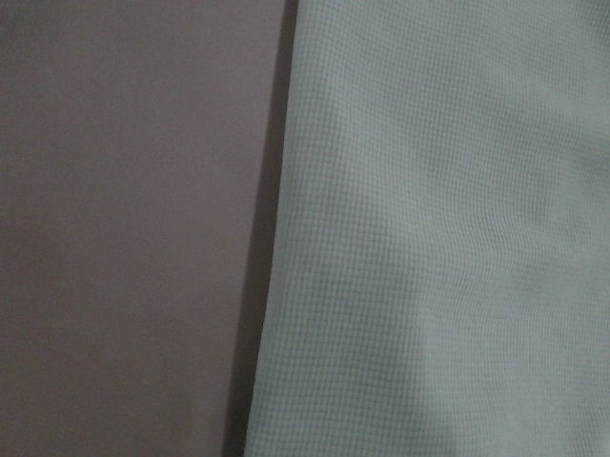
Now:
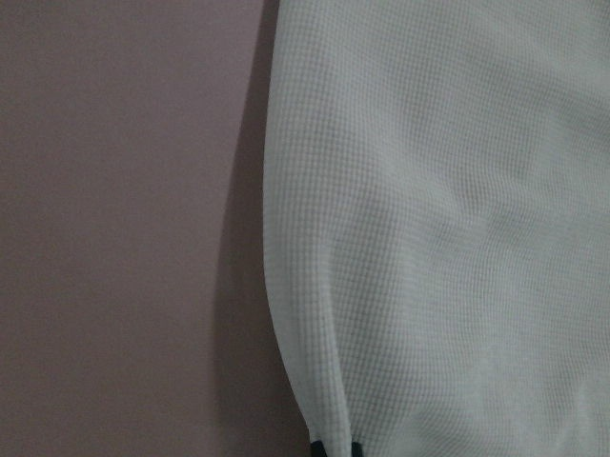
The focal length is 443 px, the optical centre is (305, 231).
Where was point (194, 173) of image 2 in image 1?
[214, 241]
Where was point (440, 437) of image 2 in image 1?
out of view
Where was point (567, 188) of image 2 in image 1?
[585, 231]
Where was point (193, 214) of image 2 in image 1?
[214, 282]
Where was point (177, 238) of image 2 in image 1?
[199, 307]
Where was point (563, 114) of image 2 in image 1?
[578, 157]
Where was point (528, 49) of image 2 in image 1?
[540, 96]
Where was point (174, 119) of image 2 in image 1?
[193, 188]
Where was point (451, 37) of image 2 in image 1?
[463, 89]
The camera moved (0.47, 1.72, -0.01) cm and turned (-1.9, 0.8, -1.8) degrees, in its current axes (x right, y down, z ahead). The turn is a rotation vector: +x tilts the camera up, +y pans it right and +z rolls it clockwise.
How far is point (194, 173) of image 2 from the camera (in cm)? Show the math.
In image 1: (214, 241)
Lens distortion: small
Without the rotation = (214, 241) rotated by (1.9, -0.8, 1.8) degrees = (208, 223)
Disparity in y = 223 - 173 = 50 px
Pixels from centre = 223 - 231 = -8 px
Depth = (focal length * move down - pixels from centre * move ahead) / disparity = (443 * 1.72 - (-8) * (-0.01)) / 50 = (761.96 - 0.08) / 50 = 761.88 / 50 = 15.2 cm
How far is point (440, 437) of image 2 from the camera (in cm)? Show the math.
In image 1: out of view, so can't triangulate
Estimated depth: about 16.9 cm
